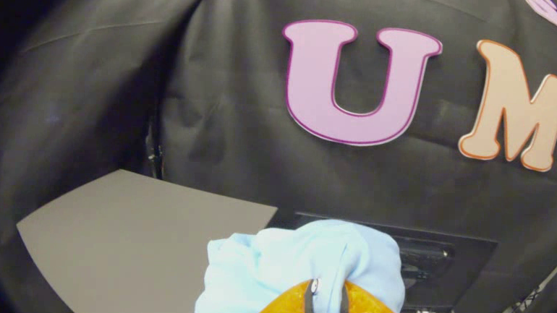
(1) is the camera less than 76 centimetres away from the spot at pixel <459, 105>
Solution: yes
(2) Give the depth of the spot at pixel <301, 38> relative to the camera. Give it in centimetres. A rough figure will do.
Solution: 43
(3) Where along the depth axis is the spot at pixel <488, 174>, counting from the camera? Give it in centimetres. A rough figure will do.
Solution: 36
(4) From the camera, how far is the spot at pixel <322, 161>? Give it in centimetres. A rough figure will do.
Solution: 49
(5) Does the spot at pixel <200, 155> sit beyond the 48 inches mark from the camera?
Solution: no
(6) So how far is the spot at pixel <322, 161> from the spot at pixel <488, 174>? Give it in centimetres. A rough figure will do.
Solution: 37
